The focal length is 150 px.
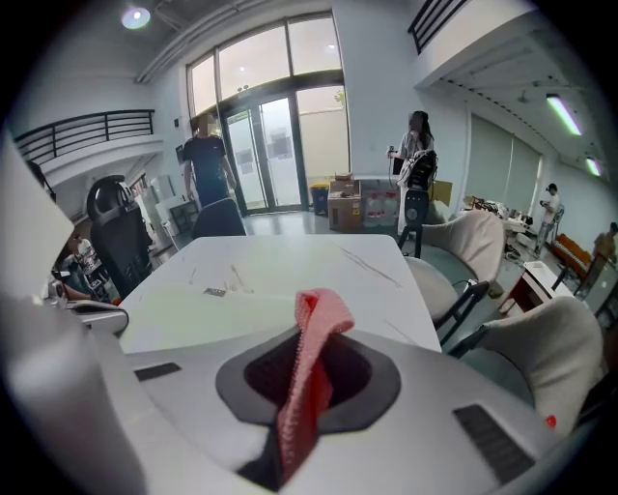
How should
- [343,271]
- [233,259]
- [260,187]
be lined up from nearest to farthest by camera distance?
[343,271], [233,259], [260,187]

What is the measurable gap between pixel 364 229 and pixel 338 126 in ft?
6.551

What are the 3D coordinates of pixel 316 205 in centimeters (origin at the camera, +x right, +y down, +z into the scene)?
(8.5, -90.9, 276.8)

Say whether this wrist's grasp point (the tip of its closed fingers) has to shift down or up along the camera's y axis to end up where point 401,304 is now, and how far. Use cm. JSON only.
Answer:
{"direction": "down", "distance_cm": 2.4}

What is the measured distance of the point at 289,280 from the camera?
26.4 centimetres

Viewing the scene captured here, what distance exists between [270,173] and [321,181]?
3.573 feet

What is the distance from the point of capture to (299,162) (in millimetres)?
2637

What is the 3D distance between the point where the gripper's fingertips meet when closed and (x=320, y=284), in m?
0.143

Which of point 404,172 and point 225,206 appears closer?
point 225,206

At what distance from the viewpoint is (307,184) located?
288.3 centimetres

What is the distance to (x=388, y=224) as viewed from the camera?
219.7 centimetres

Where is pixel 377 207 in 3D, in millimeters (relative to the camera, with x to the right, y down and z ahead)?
(993, -681, 2065)

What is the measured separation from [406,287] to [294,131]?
320.3cm

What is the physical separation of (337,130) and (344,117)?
27.1 cm

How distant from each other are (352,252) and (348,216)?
1.898 m

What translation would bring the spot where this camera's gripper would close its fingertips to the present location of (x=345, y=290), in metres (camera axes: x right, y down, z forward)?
(0.061, 0.010, 0.124)

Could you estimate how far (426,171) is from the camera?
3.990 ft

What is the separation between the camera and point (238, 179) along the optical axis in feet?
9.721

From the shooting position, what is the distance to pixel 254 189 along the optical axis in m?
3.066

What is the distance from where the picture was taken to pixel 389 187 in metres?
2.024

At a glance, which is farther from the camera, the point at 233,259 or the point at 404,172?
the point at 404,172

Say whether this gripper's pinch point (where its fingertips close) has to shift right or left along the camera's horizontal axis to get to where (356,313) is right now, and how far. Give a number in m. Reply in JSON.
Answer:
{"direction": "right", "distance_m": 0.070}

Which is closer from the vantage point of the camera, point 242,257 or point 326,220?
point 242,257

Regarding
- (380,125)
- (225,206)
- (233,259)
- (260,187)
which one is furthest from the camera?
(260,187)

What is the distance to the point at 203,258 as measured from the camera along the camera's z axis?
36.5 cm

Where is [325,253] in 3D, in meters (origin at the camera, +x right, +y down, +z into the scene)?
(0.032, 0.004, 0.326)

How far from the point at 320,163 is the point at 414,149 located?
1855mm
